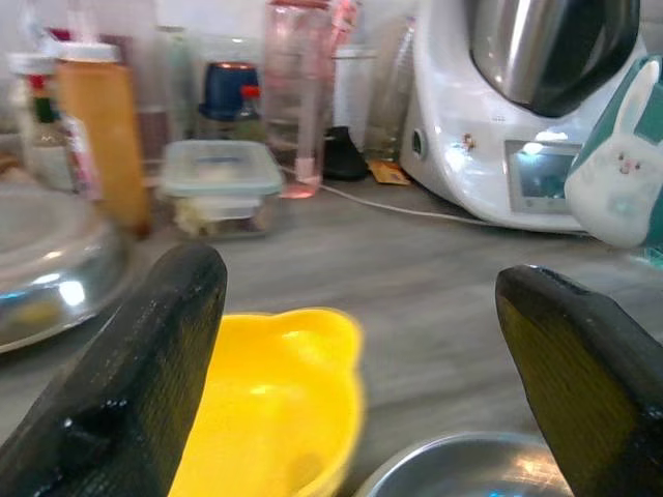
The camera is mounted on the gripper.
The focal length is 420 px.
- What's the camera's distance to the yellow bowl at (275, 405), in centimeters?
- approximately 22.1 centimeters
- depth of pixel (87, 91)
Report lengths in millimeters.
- approximately 323 millimeters
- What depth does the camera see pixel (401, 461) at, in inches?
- approximately 7.1 inches
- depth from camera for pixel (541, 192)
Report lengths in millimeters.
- approximately 462 millimeters
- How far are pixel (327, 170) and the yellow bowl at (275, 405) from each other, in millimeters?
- approximately 400 millimeters
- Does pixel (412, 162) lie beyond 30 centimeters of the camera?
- yes
